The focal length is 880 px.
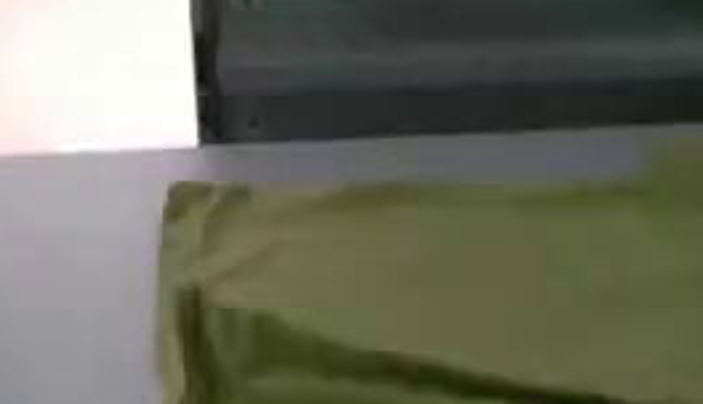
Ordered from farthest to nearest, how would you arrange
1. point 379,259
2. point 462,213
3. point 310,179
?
point 310,179, point 462,213, point 379,259

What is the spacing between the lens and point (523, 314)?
0.35m

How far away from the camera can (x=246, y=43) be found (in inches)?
46.78

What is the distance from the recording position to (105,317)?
345mm

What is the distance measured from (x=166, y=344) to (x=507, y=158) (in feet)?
0.92

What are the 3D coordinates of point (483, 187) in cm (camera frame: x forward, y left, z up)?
(47.6, -6.9, 0.8)

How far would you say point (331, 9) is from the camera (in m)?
1.38

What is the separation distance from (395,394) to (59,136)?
152.1 cm

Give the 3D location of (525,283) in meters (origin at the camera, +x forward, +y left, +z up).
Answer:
(0.375, -0.073, -0.034)

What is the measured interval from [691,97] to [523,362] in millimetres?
1369

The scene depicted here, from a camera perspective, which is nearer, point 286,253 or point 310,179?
point 286,253

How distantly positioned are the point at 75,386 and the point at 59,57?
1.45 m

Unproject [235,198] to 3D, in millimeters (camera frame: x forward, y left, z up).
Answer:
(461, 62, 2)

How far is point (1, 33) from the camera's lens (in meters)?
1.61

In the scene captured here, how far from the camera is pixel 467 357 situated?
31.7 cm

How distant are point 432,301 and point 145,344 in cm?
11.6

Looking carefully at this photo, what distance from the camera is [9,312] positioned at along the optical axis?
1.144 feet

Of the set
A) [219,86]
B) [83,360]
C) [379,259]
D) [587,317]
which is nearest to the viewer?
[83,360]

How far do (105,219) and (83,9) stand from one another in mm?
1276

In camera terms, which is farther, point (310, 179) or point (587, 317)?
point (310, 179)

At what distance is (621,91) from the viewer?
1532 mm

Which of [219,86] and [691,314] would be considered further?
[219,86]

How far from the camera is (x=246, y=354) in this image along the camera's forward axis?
1.012 ft
